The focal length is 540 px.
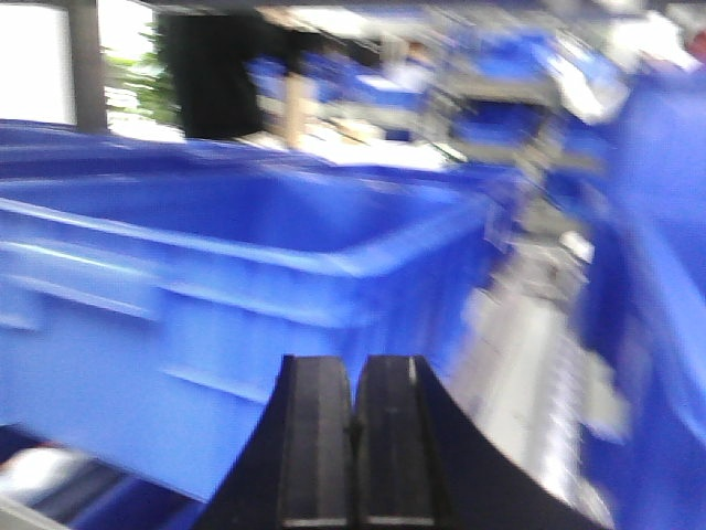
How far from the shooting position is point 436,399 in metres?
0.10

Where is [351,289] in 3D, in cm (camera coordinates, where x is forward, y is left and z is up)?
(27.9, 0.2, -2.2)

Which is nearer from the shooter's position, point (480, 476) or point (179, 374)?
point (480, 476)

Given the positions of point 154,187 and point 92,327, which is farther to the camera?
point 154,187

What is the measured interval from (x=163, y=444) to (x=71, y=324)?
0.09 meters

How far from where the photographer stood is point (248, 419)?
30.0 centimetres

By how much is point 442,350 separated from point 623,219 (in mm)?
224

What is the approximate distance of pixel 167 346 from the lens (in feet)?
1.00

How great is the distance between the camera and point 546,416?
51.1 centimetres

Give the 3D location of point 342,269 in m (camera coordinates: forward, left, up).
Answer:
(0.264, 0.006, -0.011)

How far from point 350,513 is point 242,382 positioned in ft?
0.76

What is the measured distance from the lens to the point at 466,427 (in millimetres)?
88

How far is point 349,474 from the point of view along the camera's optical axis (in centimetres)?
7.9

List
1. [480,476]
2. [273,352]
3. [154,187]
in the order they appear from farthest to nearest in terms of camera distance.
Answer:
[154,187]
[273,352]
[480,476]

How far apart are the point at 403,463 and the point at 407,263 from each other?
0.27m

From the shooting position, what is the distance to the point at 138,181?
53.9cm

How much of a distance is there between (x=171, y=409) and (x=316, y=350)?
107mm

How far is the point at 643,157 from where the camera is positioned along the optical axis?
56.7 centimetres

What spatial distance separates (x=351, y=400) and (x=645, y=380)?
275 millimetres

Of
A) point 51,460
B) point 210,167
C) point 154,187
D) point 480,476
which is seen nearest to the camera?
point 480,476

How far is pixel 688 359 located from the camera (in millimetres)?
200

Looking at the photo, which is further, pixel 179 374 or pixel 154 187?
pixel 154 187

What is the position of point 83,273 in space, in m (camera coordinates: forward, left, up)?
(0.309, 0.151, -0.015)
